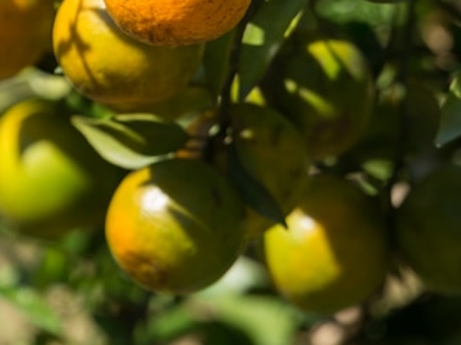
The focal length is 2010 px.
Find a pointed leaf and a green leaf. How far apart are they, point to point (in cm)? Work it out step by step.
Pointed leaf: pixel (132, 138), depth ≈ 83.3 cm
Green leaf: pixel (269, 30), depth ≈ 78.7 cm
Gap across the image ≈ 6.8 cm
Depth gap = 83.3 - 78.7 = 4.6 cm
Total distance = √(gap across the image² + depth gap²) = √(6.8² + 4.6²) = 8.2 cm
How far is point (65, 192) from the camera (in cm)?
91.9
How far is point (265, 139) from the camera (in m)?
0.826
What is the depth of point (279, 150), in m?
0.826
